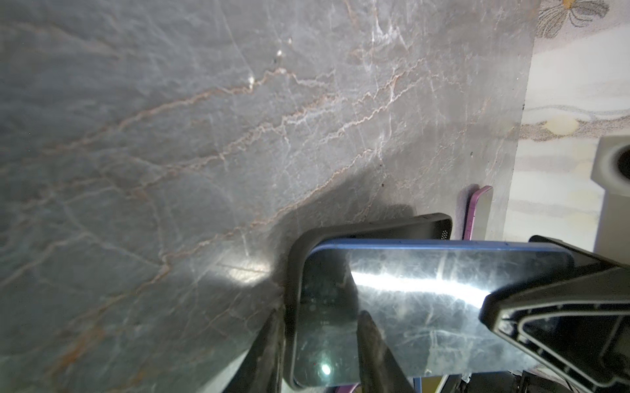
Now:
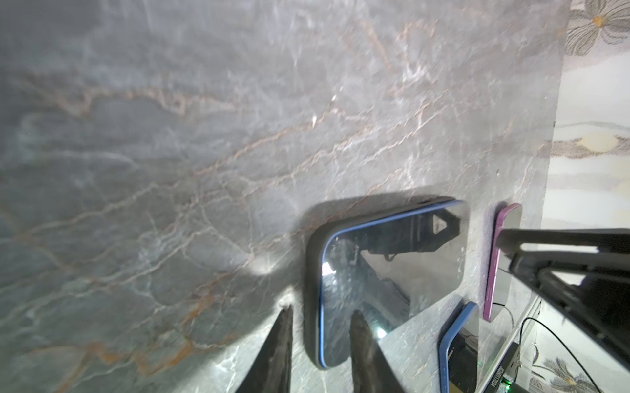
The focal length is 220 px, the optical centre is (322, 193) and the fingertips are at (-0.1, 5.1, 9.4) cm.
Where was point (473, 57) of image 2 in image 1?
[451, 23]
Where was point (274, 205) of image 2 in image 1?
[195, 196]
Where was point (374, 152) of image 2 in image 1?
[338, 128]
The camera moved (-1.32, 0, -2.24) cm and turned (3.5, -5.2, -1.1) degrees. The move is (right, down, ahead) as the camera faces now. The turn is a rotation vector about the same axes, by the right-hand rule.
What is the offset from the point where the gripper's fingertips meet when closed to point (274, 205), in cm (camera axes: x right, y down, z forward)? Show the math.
In image 1: (195, 196)
Lens distortion: small
With the camera's turn undone = (195, 196) rotated by (-3.5, 5.2, 1.1) degrees = (220, 207)
Disparity in x = 220 - 274 = -54 px
Pixels from centre = 220 - 322 = -102 px
Depth = (focal length × move right - pixels from centre × move ahead) / disparity = (220 × (-1.32) - (-102) × (-2.24)) / (-54) = (-290.4 - 228.48) / (-54) = -518.88 / (-54) = 9.6 cm
Right of the camera = (x - centre x) × depth / focal length = (274 - 322) × 9.6 / 220 = -2.1 cm
Down from the camera = (y - centre y) × depth / focal length = (205 - 193) × 9.6 / 220 = 0.5 cm
Offset = (right, down, depth) - fingertips = (-2.1, 0.5, 9.6) - (-0.1, 5.1, 9.4) = (-2.0, -4.6, 0.2) cm
Would closing now pinch that exact spot? no
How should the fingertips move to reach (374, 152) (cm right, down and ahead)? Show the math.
In image 1: (338, 128)
Lens distortion: small
With the camera's turn undone = (338, 128) rotated by (-3.5, 5.2, 1.1) degrees = (359, 142)
Disparity in x = 359 - 374 = -15 px
Pixels from centre = 359 - 322 = 37 px
Depth = (focal length × move right - pixels from centre × move ahead) / disparity = (220 × (-1.32) - 37 × (-2.24)) / (-15) = (-290.4 - (-82.88)) / (-15) = -207.52 / (-15) = 13.8 cm
Right of the camera ≈ 3.3 cm
Down from the camera ≈ -2.4 cm
Offset = (right, down, depth) - fingertips = (3.3, -2.4, 13.8) - (-0.1, 5.1, 9.4) = (3.4, -7.5, 4.4) cm
Would closing now pinch that exact spot? no
